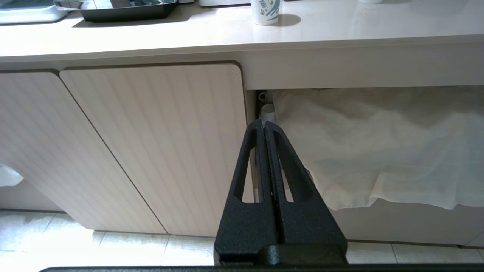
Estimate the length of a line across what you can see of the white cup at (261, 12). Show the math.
Actual size ≈ 5.4 cm
Edges: (252, 12), (278, 12)
Apparent size = 278 - 252 = 26 px
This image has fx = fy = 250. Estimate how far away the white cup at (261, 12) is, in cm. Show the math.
Depth = focal length × actual size / apparent size = 250 × 5.4 / 26 = 51.9 cm
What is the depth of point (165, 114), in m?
0.59
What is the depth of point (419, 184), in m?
0.75
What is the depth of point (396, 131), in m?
0.71
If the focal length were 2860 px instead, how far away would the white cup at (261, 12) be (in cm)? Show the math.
Depth = focal length × actual size / apparent size = 2860 × 5.4 / 26 = 594.0 cm
